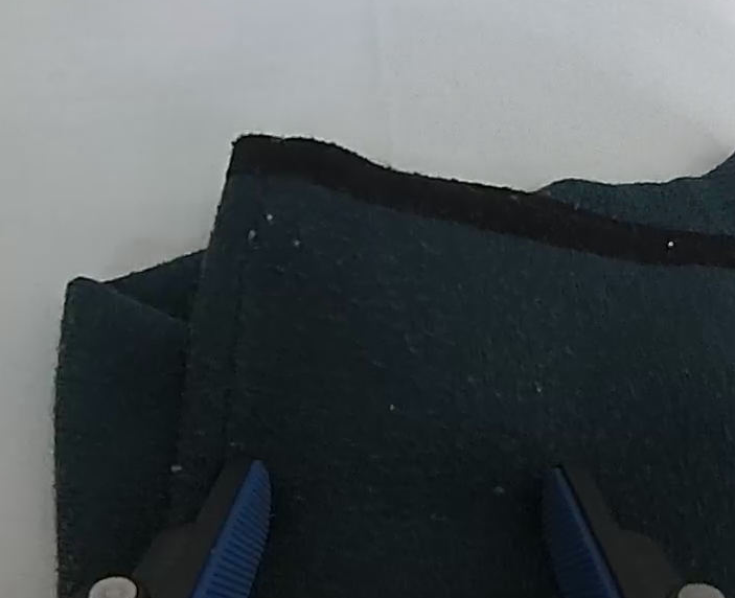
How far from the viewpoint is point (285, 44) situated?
10.26 inches

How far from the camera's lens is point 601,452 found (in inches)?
4.61

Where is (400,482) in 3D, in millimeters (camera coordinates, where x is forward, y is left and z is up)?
(111, -6, -33)

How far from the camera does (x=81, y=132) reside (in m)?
0.209

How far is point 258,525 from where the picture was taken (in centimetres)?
10.1

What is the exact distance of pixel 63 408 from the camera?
0.384ft

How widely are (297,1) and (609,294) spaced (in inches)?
9.03

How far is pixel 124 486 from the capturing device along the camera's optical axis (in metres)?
0.110

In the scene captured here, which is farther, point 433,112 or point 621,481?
point 433,112

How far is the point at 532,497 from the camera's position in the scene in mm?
111

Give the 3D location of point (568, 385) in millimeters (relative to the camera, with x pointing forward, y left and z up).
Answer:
(127, -41, -18)

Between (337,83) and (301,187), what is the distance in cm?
10.4

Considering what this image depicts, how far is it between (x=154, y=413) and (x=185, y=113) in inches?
5.34

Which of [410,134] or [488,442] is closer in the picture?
[488,442]

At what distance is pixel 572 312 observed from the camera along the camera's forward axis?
140 millimetres

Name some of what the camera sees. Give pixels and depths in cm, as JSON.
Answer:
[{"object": "white bed", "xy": [89, 77], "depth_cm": 23.6}, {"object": "dark green knitted sweater", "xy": [664, 422], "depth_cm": 12.1}]

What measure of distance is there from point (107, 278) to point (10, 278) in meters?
0.030

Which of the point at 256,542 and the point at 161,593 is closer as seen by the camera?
the point at 161,593
